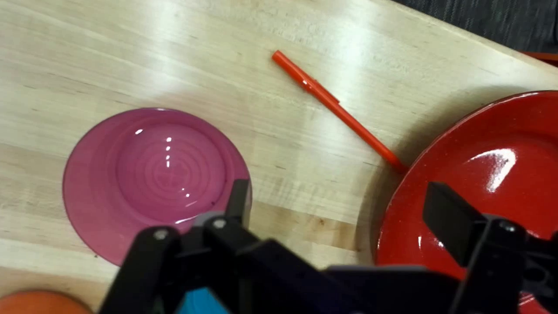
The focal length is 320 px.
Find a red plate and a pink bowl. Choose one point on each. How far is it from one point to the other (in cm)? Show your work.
Red plate: pixel (462, 143), depth ≈ 25.9 cm
Pink bowl: pixel (170, 169), depth ≈ 24.8 cm
Offset across the image ≈ 23.4 cm
Depth offset = 25.9 - 24.8 = 1.1 cm
Distance = sqrt(offset across the image^2 + depth offset^2) = sqrt(23.4^2 + 1.1^2) = 23.4 cm
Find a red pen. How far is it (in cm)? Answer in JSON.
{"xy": [335, 107], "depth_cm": 24.9}
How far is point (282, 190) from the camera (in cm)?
27.1
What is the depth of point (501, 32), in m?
1.233
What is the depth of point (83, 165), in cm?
23.9
